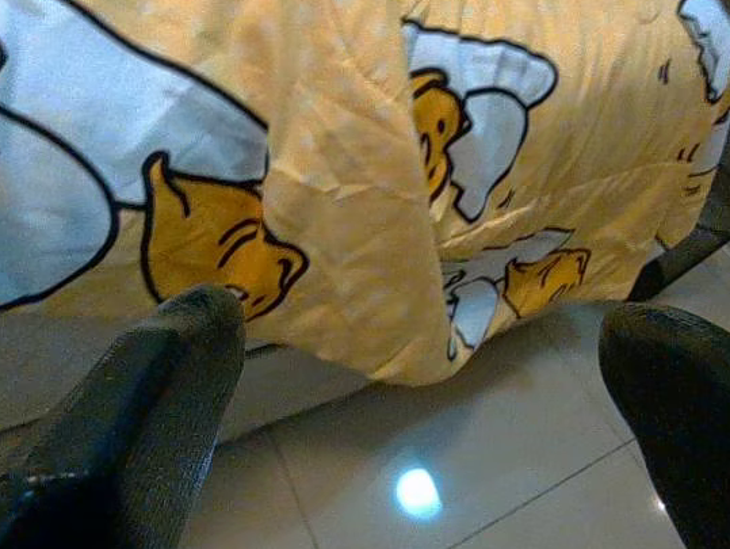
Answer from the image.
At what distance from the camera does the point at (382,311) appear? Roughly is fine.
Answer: 45 cm.
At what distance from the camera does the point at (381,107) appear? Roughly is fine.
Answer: 36 cm.
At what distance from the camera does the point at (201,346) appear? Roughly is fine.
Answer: 8 cm.
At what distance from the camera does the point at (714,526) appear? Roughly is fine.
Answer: 7 cm.
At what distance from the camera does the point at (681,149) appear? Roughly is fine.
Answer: 65 cm.
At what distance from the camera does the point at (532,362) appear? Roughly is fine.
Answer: 93 cm.
